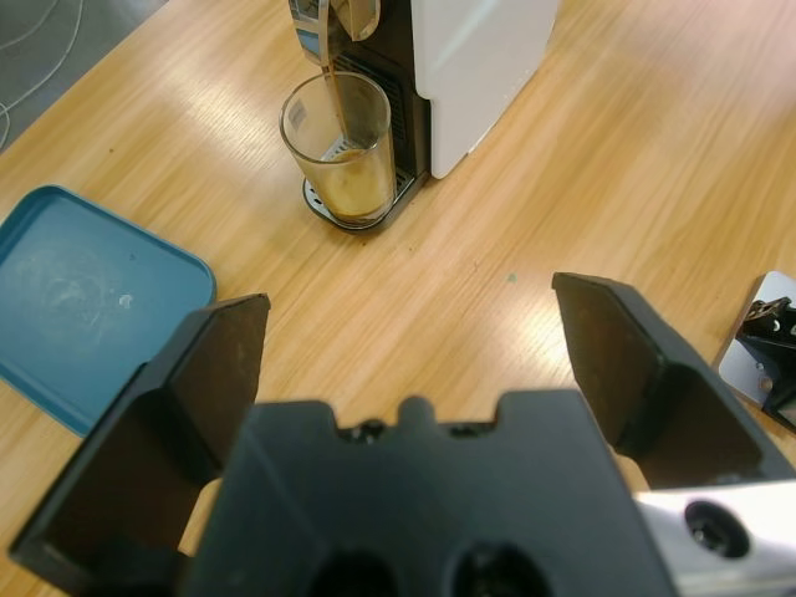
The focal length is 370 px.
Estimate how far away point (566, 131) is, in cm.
35.3
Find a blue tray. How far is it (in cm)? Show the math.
Position in the image: (95, 291)
Endpoints: (10, 383), (135, 226)
Size in pixels = sqrt((135 - 10)^2 + (383 - 226)^2) = 201 px
Actual size: about 17.4 cm
Distance from the camera = focal length * actual size / size in pixels = 370 * 17.4 / 201 = 32.0 cm
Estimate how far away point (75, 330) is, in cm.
32.5
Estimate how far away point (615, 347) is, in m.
0.087
